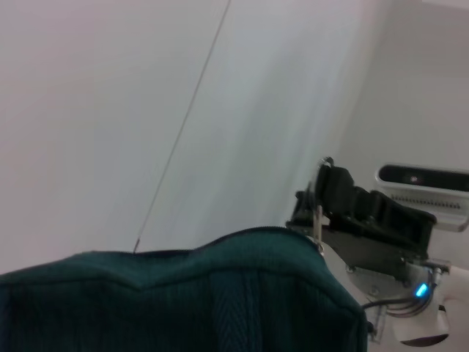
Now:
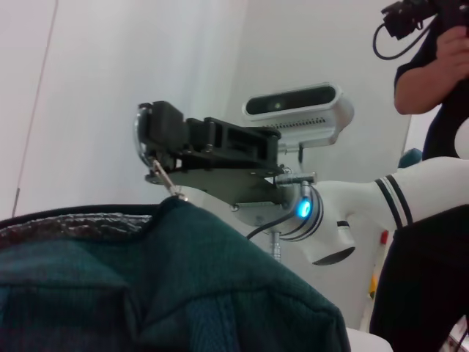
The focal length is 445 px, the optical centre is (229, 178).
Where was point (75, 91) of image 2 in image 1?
[199, 157]
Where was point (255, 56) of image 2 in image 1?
[361, 140]
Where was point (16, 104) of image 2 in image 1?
[152, 163]
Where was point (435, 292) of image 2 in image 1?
out of view
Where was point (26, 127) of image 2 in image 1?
[155, 183]
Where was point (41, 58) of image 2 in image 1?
[178, 127]
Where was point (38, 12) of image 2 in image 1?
[183, 90]
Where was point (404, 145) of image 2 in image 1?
out of view
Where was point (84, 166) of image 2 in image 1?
[193, 224]
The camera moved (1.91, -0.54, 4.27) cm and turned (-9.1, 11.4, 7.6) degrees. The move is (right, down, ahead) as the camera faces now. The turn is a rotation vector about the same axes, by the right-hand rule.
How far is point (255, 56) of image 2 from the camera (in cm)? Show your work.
Match in image 1: (361, 140)
Lens distortion: small
Corrected for the turn = (361, 140) rotated by (9.1, -11.4, -7.6) degrees = (261, 59)
Disparity in x = 261 - 255 = 6 px, too small to triangulate
Depth by eye: about 143.8 cm
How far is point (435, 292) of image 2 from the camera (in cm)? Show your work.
Match in image 1: out of view, so can't triangulate
Depth by eye: about 95.5 cm
